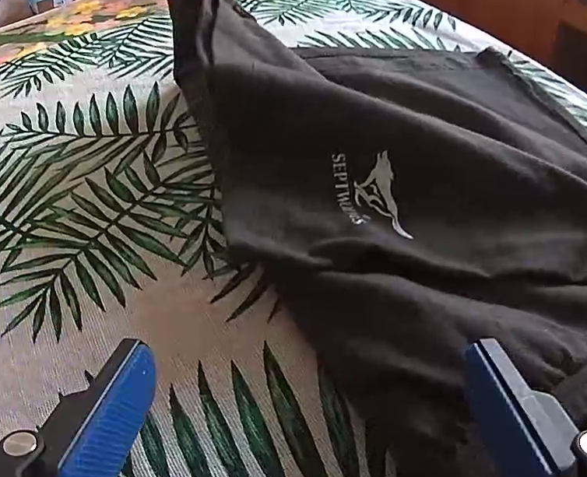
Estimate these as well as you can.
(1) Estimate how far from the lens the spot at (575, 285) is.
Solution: 165 mm
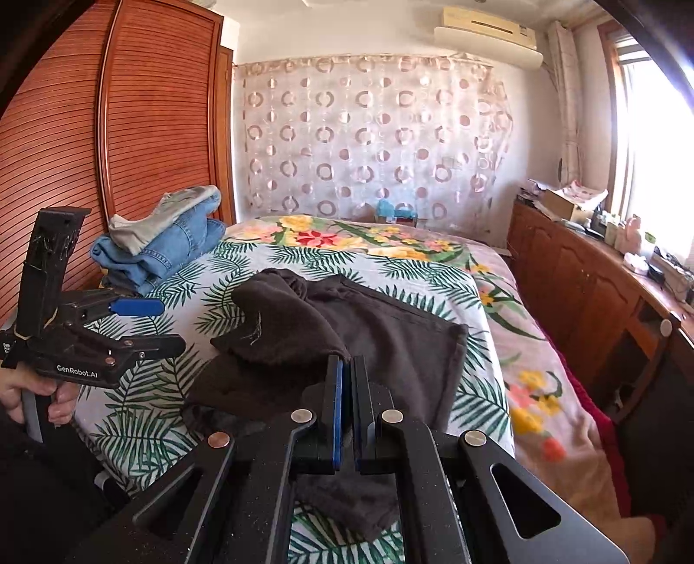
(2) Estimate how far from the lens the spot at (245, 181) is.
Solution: 2228 mm
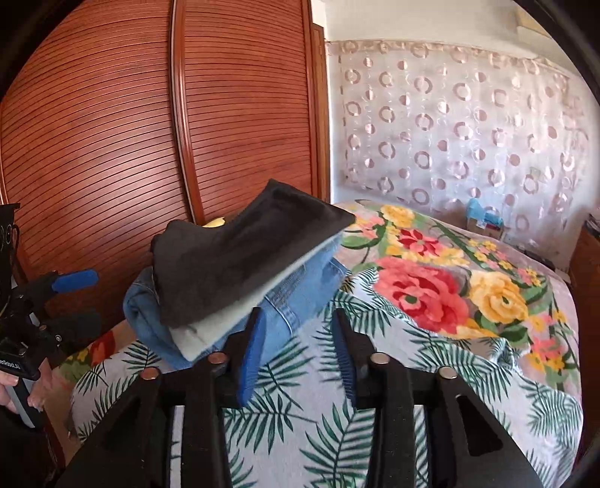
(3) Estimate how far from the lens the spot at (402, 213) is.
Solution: 1224 mm
